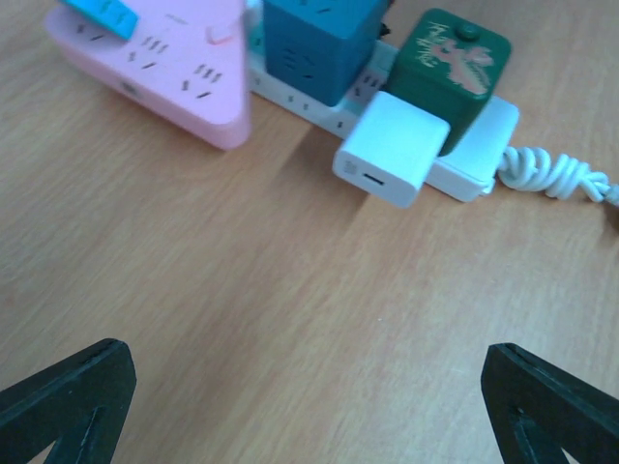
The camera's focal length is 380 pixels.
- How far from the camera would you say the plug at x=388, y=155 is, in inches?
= 8.1
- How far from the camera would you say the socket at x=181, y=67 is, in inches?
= 9.2
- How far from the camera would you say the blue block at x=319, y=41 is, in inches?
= 8.5
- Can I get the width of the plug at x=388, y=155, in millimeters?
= 48
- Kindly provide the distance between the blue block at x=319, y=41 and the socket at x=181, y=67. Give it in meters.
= 0.087
